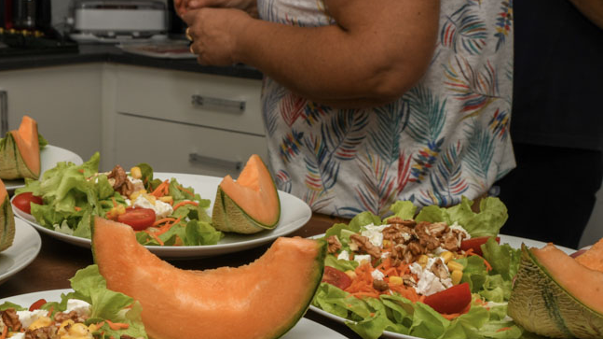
The cantaloupe melon slice seen at (211, 291) is how far from the camera? Round it. 31 inches
